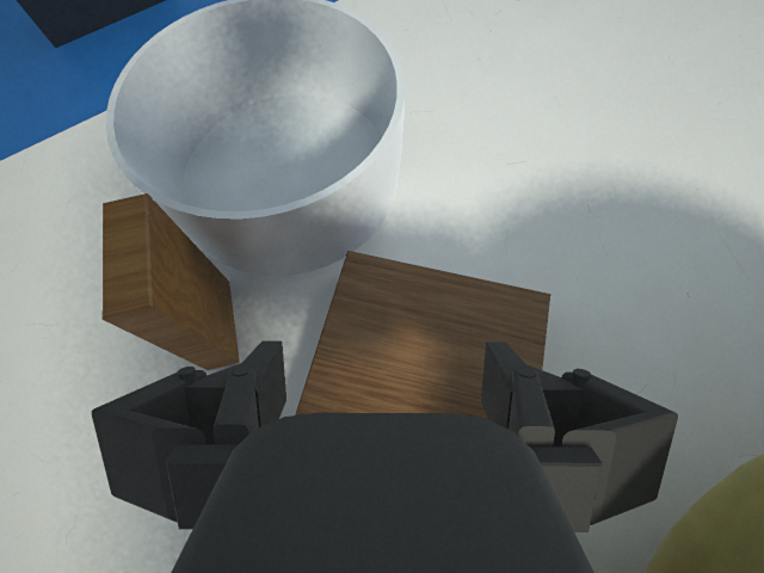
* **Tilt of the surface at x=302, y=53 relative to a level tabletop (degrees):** 87
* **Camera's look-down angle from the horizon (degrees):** 67
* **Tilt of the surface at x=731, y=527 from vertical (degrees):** 6
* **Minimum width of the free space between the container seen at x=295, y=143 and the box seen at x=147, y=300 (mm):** 5
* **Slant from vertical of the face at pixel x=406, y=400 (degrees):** 90
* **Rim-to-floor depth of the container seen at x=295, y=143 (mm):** 59
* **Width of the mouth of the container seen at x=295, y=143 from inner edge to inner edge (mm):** 128
